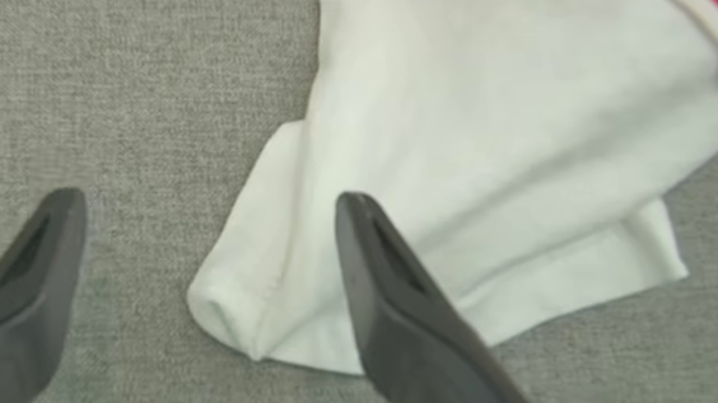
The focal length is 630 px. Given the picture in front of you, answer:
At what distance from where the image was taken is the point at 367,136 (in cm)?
13.8

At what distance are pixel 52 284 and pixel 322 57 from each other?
3.72 inches

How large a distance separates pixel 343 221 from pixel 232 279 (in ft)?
0.124

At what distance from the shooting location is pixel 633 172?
150 millimetres

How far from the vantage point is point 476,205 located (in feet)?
0.452

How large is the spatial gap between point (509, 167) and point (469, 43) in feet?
0.097

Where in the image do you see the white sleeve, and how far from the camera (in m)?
(498,121), 0.139 m

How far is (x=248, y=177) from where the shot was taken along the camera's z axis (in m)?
0.141

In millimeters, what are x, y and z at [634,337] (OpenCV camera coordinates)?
(63, 32, 170)

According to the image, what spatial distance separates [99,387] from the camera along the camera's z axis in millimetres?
122

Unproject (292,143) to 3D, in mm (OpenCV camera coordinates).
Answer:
(-15, -14, 144)

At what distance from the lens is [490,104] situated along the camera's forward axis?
0.140m

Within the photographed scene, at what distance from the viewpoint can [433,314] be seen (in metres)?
0.084

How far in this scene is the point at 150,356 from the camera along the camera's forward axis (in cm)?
12.7

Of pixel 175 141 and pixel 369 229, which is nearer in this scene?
pixel 369 229

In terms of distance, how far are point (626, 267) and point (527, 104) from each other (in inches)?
1.89

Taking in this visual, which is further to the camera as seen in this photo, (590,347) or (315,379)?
(590,347)
